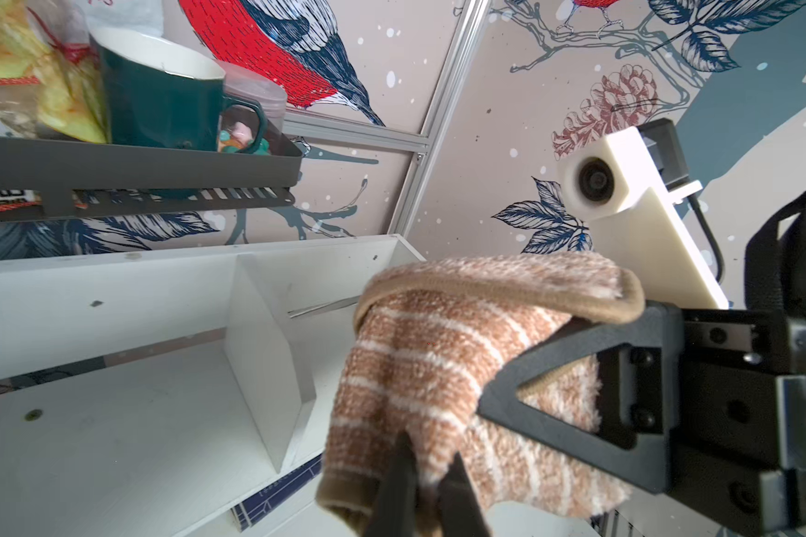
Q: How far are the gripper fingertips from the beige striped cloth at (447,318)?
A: Around 0.037 m.
